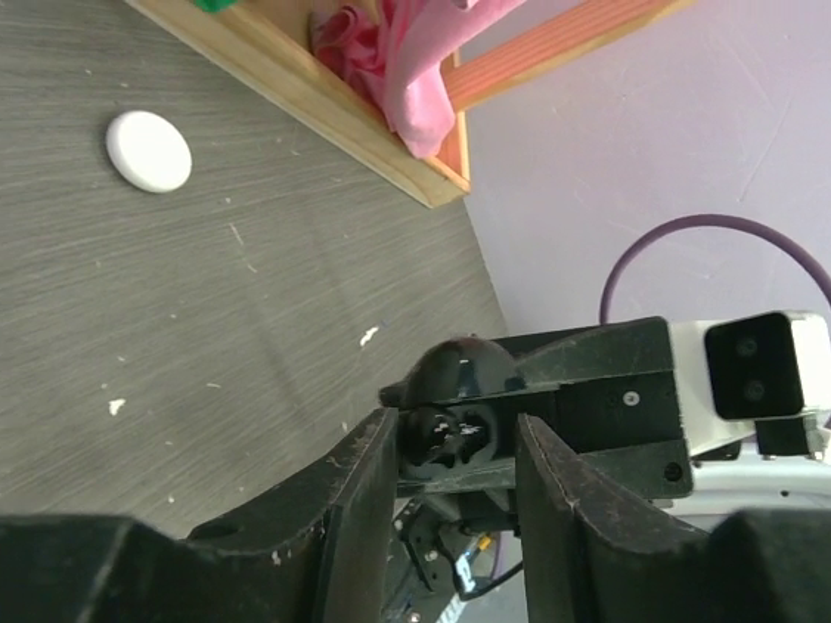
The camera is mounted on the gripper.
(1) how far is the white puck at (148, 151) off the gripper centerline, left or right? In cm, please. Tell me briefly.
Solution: 18.9 cm left, more or less.
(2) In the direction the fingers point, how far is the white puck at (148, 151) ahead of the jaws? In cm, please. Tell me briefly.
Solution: Something like 23.4 cm.
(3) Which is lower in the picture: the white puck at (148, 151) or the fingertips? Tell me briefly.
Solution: The fingertips are lower in the picture.
